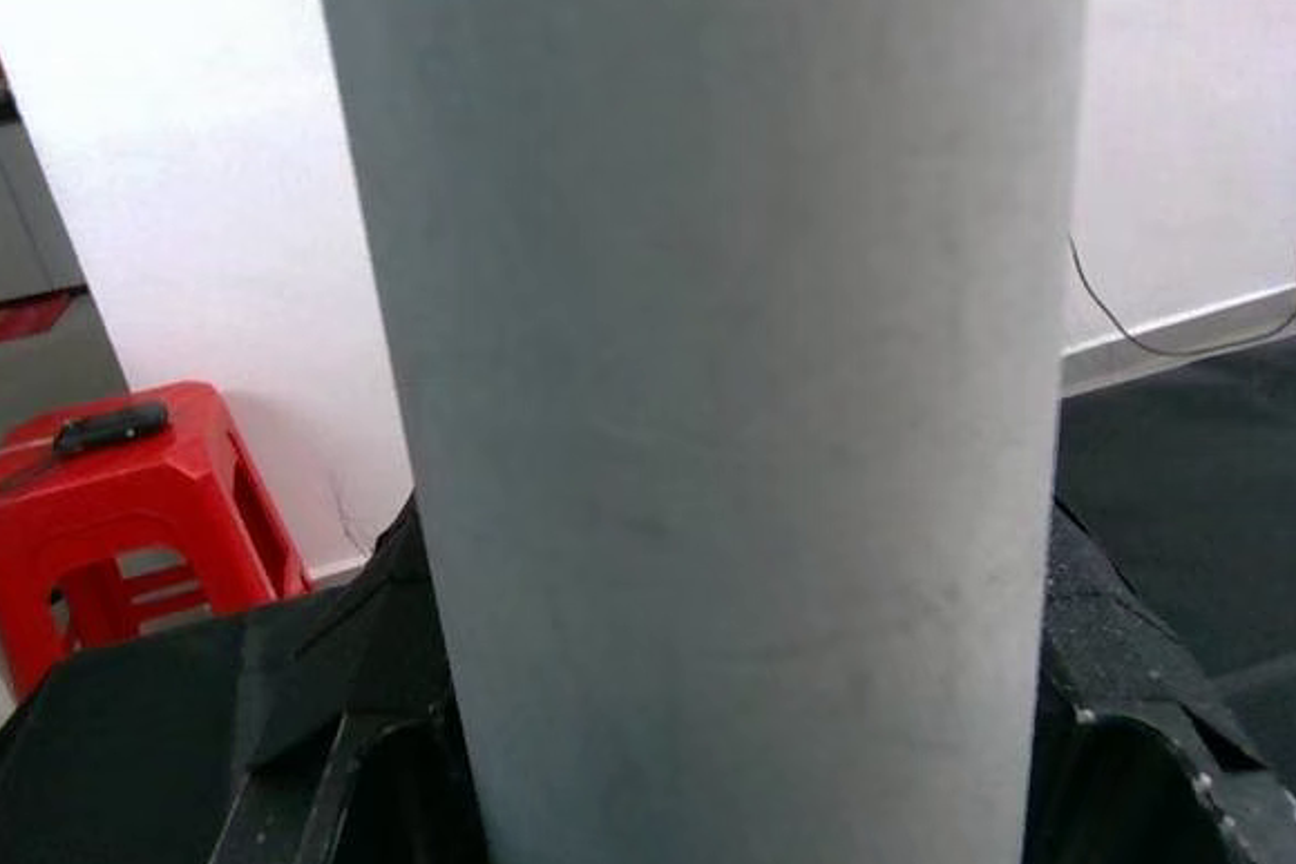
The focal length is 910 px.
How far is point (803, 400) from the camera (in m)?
0.048
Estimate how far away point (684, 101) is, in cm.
4.3
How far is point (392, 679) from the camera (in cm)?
6.3
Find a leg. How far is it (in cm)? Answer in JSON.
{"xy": [738, 385], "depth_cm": 4.7}
